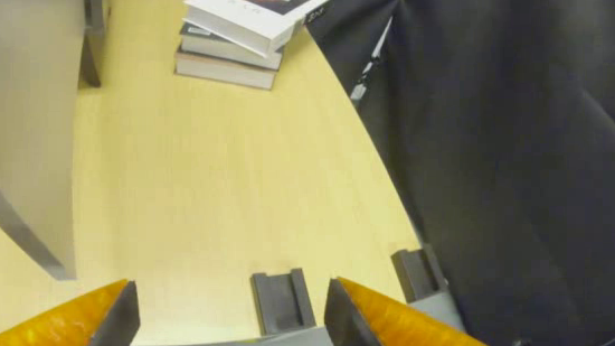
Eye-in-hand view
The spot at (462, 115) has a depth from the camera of 93.4 centimeters.
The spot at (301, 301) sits 34.1 centimeters from the camera.
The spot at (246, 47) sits 48.8 centimeters from the camera.
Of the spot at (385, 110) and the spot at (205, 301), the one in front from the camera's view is the spot at (205, 301).
